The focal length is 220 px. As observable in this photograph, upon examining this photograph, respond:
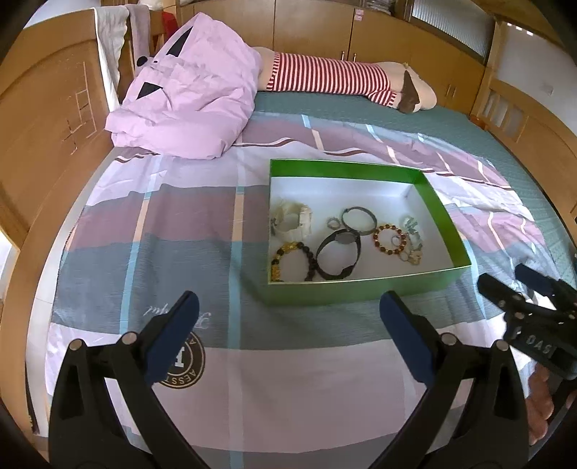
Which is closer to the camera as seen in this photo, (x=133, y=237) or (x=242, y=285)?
(x=242, y=285)

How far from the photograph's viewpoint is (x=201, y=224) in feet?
1.099

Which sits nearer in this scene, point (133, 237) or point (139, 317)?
point (139, 317)

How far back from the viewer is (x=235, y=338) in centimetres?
23.4

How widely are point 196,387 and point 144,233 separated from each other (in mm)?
249

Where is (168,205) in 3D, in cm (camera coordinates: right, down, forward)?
(-21.3, -4.3, 35.2)

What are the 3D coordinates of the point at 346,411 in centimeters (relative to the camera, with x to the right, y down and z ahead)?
(6.5, 20.5, 18.1)

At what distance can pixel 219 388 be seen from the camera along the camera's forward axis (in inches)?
7.59

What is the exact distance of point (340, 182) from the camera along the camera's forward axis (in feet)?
1.204

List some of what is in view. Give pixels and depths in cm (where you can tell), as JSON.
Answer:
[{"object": "white watch", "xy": [291, 218], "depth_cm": 32.6}, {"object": "black band", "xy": [339, 255]}, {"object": "green box", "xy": [353, 288], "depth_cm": 22.8}, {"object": "red bead bracelet", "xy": [389, 239]}, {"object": "pink folded duvet", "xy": [187, 97], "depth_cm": 41.4}, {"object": "silver bangle", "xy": [359, 220]}]

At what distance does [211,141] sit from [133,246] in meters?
0.254

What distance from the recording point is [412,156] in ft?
1.699

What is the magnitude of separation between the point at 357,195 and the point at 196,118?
368mm

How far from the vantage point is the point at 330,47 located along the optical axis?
32.10 inches

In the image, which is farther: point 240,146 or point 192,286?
point 240,146

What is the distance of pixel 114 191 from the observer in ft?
1.233

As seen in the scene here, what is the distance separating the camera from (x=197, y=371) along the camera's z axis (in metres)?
0.202

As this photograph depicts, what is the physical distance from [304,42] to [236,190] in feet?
3.122
